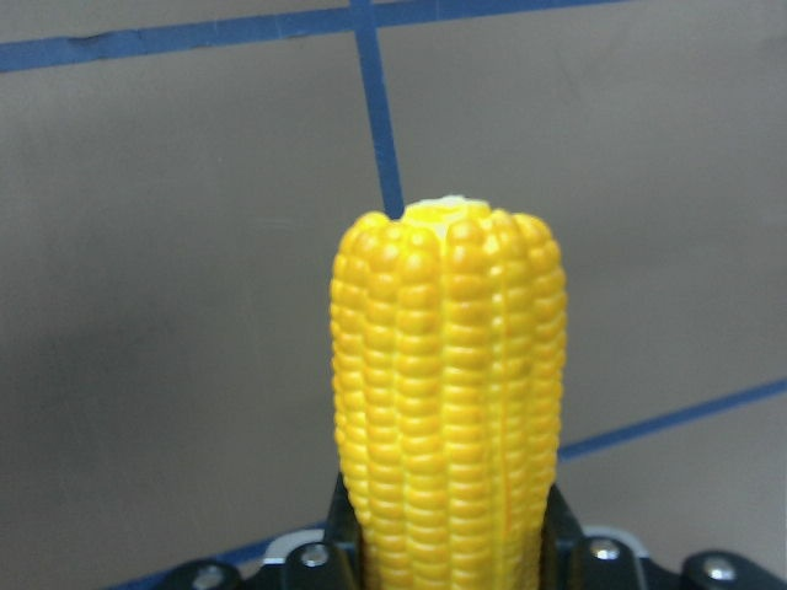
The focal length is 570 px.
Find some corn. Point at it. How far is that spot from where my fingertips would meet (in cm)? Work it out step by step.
Where the fingertips would meet: at (440, 501), depth ≈ 16.0 cm
Corn: at (449, 295), depth ≈ 10.7 cm
Ahead = object depth - fingertip depth = 10.7 - 16.0 = -5.3 cm
Right of the fingertips ≈ -0.2 cm
Down from the fingertips ≈ -5.8 cm
Straight-line distance = sqrt(ahead^2 + right^2 + down^2) = sqrt((-5.3)^2 + (-0.2)^2 + (-5.8)^2) = 7.9 cm
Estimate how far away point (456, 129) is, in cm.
26.7
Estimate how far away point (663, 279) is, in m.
0.315
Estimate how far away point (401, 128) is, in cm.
26.0
